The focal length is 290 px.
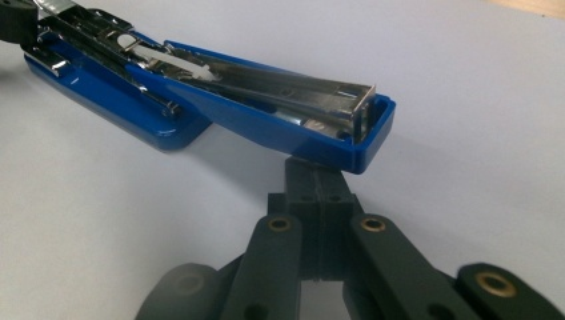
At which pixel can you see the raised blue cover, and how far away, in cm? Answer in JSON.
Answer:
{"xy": [300, 123], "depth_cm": 8.3}

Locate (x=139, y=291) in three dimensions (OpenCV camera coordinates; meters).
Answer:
(-0.051, 0.047, 0.104)

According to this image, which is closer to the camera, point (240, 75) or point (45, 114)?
point (240, 75)

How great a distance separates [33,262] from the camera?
0.363 feet

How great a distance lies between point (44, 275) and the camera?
0.107 metres

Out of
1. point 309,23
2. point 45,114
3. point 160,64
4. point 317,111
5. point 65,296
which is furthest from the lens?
point 309,23

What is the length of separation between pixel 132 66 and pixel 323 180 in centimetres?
10.2

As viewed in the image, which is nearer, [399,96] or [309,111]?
[309,111]

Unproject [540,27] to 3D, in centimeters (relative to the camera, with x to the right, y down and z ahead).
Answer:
(17.2, -8.8, 19.2)

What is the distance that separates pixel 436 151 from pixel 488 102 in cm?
4.9

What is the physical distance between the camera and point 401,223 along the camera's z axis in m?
0.116

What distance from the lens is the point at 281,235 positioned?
0.066 meters

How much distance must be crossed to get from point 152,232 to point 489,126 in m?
0.166

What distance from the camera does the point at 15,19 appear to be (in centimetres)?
15.3

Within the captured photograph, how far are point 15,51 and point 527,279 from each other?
0.986ft

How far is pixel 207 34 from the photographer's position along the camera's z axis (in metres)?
0.198

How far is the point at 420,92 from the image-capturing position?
0.159m

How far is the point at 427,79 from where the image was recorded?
165 millimetres
